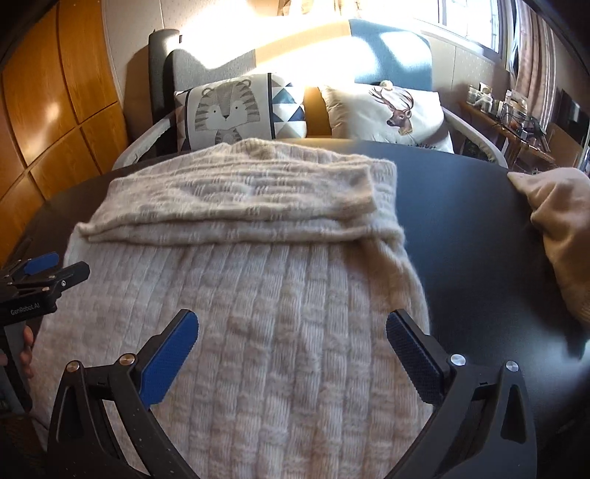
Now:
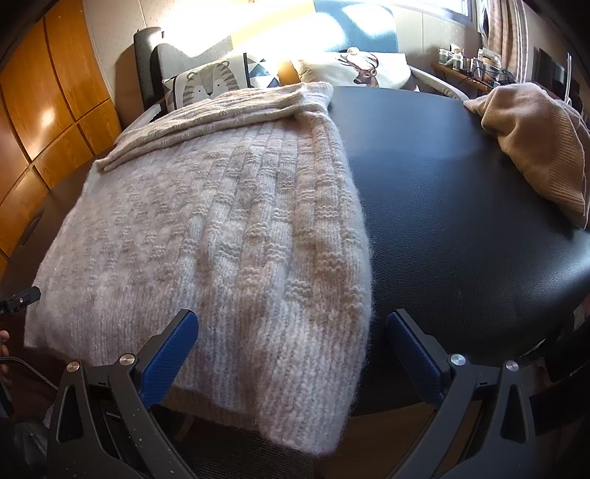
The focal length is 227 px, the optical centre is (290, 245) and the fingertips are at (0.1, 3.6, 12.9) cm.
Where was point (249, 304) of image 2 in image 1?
out of view
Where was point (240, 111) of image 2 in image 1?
[279, 214]
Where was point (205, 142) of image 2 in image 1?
[225, 270]
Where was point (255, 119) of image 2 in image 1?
[302, 237]
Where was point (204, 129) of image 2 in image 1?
[222, 236]
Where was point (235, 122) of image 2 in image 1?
[271, 237]
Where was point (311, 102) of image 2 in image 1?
[387, 223]
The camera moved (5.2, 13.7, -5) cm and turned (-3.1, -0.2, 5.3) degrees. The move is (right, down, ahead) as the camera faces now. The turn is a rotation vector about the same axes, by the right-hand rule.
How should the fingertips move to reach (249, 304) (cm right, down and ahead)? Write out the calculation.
Same point in image 1: out of view, so can't triangulate
Estimated depth ≈ 11.0 cm
Right of the camera ≈ -2.1 cm
Down from the camera ≈ 3.0 cm
From the fingertips = (right, down, depth) - fingertips = (-2.1, 3.0, 11.0) - (0.1, 3.6, 12.9) = (-2.2, -0.6, -1.9) cm
Would the fingertips close on that exact spot? maybe
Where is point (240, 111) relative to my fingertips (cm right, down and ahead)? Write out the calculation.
Same point in image 1: (279, 214)
Lens distortion: too large to triangulate
Estimated depth ≈ 26.5 cm
Right of the camera ≈ -6.9 cm
Down from the camera ≈ -18.3 cm
From the fingertips = (right, down, depth) - fingertips = (-6.9, -18.3, 26.5) - (0.1, 3.6, 12.9) = (-7.0, -21.9, 13.6) cm
Would the fingertips close on that exact spot? no
